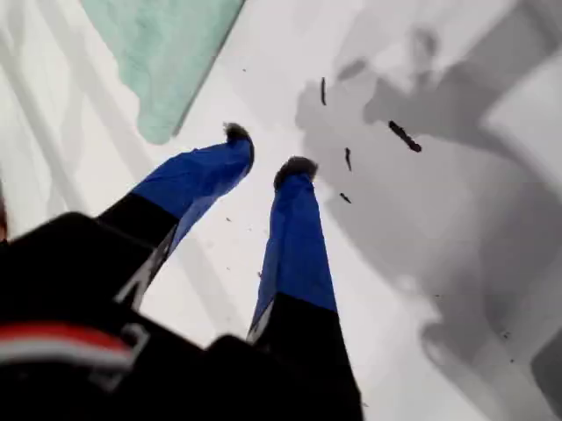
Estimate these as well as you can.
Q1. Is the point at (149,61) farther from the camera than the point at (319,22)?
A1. Yes.

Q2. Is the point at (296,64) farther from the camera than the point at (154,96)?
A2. No.

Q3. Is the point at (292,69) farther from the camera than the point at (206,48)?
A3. No.

